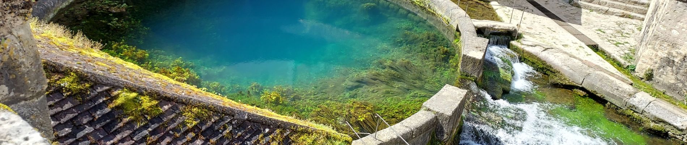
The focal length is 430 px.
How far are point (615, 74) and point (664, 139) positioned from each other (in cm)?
163

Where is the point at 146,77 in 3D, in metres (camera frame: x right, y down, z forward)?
(-2.47, 0.06, 5.44)

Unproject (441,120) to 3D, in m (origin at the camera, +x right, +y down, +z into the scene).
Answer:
(1.45, 0.71, 6.41)

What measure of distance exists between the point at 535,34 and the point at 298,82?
6551 mm

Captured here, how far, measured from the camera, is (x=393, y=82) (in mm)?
8391

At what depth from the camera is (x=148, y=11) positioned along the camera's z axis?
11180 millimetres

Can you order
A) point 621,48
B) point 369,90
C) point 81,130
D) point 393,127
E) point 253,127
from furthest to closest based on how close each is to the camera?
point 621,48 > point 369,90 > point 393,127 > point 253,127 > point 81,130

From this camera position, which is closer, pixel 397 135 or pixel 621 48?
pixel 397 135

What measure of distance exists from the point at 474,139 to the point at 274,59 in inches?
180

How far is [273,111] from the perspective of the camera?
7.00m

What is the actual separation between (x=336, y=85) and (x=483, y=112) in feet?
9.05

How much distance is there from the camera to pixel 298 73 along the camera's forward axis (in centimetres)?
890

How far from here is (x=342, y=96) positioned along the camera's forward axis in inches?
307

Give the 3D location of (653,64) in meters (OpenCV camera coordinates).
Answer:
(6.38, -0.16, 8.91)

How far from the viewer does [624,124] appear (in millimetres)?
8430

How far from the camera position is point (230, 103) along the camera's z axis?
549 centimetres

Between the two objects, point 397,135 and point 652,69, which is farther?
point 652,69

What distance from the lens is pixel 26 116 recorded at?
7.89 feet

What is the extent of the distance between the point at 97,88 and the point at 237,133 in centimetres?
146

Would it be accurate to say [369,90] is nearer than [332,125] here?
No

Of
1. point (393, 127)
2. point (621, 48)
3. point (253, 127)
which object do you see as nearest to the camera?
point (253, 127)

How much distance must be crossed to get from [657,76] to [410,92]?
17.3 ft

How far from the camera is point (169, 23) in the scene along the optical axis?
10852mm
